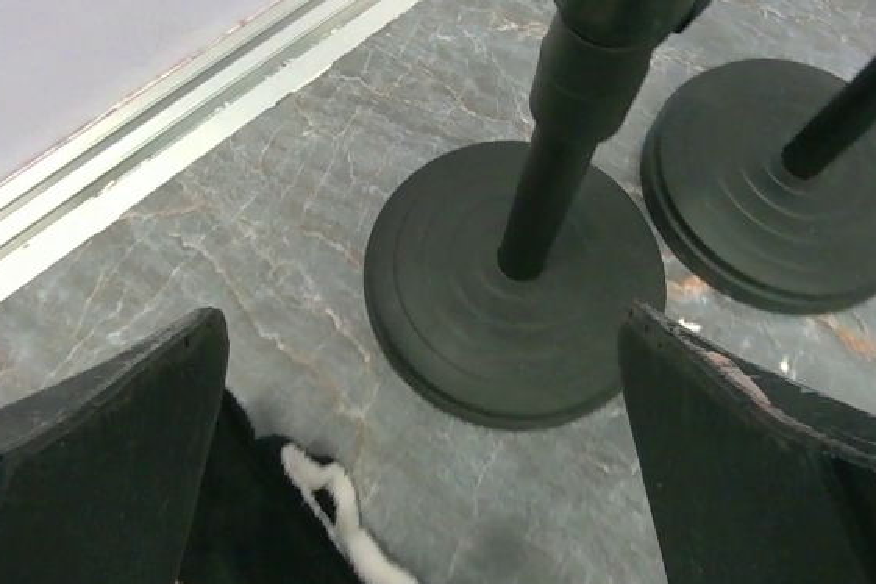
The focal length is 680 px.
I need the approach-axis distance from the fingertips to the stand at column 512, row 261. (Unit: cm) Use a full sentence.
Measured along the approach axis, the fingertips are short of the stand at column 512, row 261 by 5.9 cm.
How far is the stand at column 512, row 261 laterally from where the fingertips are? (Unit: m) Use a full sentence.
Measured left/right from the fingertips, the stand at column 512, row 261 sits 0.031 m to the right.
